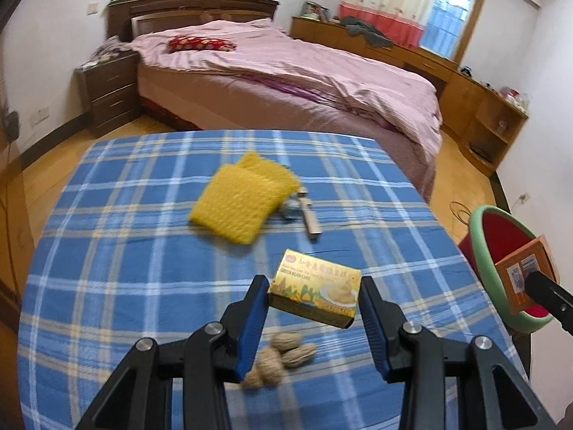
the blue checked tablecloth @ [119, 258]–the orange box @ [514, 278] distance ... 342 millimeters
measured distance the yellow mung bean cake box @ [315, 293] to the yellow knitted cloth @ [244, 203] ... 159 millimeters
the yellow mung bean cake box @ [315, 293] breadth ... 40 millimeters
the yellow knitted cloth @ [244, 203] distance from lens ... 239 millimeters
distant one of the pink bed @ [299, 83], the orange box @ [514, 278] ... the pink bed
